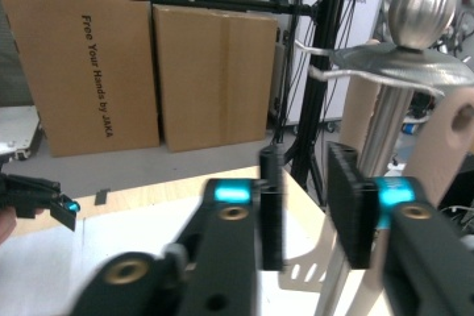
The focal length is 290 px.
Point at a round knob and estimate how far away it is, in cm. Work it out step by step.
Pixel: (420, 17)
Opposite edges: (389, 25), (448, 25)
Size in the image = 448 - 389 = 59 px
Actual size ≈ 2.9 cm
Distance = focal length × actual size / size in the image = 290 × 2.9 / 59 = 14.3 cm
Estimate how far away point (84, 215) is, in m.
0.568
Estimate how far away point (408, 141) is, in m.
2.597
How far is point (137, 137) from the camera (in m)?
1.886
